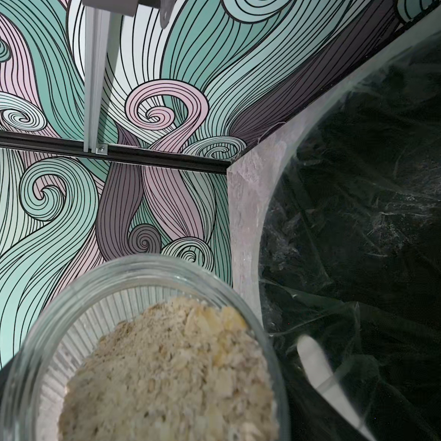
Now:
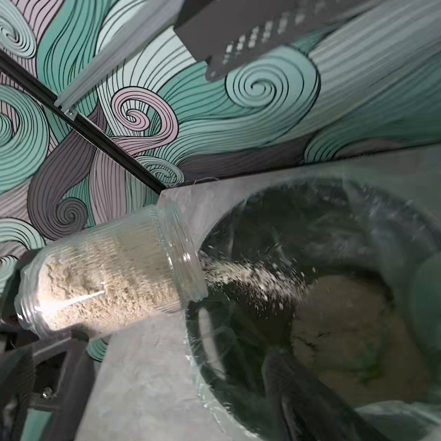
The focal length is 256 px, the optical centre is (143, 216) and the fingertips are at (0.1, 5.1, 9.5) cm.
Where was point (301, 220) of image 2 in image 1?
[427, 130]
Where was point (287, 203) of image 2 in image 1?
[379, 119]
